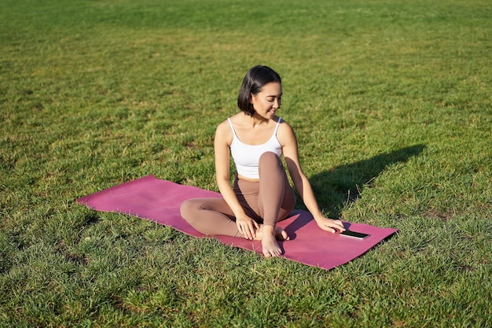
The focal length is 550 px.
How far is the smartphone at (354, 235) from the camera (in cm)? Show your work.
Edges: (340, 232), (367, 237)
Actual size across the view ≈ 21.9 cm
Size in the image = √((367 - 340)² + (237 - 232)²) = 27 px
Depth = focal length × actual size / size in the image = 550 × 21.9 / 27 = 446.1 cm
